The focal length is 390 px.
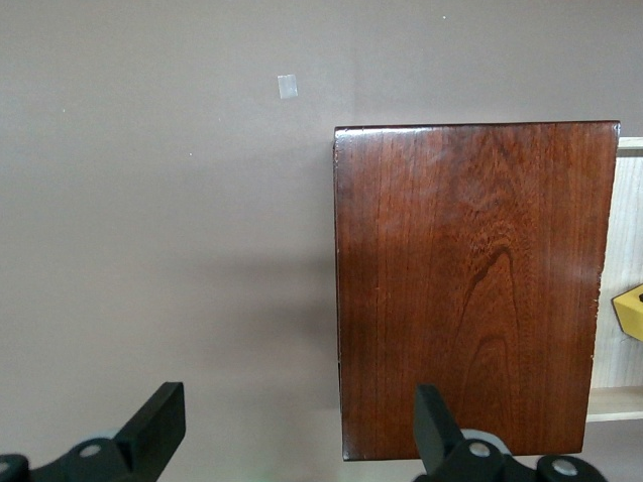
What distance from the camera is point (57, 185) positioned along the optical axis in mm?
567

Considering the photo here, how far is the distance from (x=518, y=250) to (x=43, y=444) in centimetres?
78.0

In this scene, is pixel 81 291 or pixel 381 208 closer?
pixel 381 208

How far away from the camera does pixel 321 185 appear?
0.564 meters

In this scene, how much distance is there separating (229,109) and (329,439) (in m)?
0.540

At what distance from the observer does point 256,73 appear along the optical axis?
535mm

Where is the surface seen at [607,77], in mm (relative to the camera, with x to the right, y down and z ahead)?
(393, -226, 533)

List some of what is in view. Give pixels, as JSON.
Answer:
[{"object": "yellow block", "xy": [634, 307]}]

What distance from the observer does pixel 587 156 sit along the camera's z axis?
35.0cm

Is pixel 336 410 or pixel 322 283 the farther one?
pixel 336 410

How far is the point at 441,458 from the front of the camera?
11.1 cm

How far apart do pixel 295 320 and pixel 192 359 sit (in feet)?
0.581

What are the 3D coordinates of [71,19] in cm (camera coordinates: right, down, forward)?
(-33.4, -29.6, 52.4)

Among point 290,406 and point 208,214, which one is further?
point 290,406

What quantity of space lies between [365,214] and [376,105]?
247mm

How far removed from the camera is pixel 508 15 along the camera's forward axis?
1.704 feet

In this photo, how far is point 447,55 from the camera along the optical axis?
52.9 cm

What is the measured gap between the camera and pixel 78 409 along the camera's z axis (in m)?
0.635
